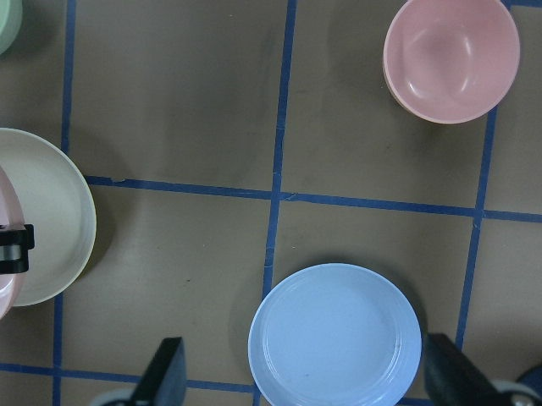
how much do we shift the wrist sideways to center the fingers on the blue plate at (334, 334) -> 0.062 metres right.
Measured only along the gripper's pointing direction, how far away from the fingertips is the blue plate? -> Around 0.301 metres.
